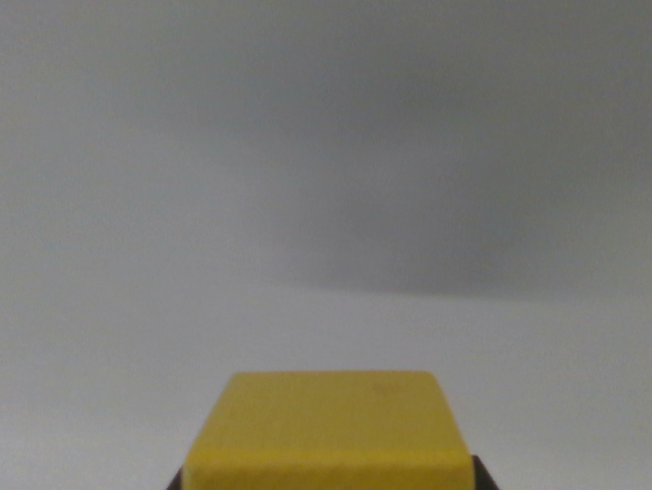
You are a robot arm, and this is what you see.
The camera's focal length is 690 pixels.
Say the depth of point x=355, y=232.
0.230 meters

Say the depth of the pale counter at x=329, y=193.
0.229 meters

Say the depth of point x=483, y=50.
0.221 meters

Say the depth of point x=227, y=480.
0.101 meters

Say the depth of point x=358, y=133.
0.226 meters

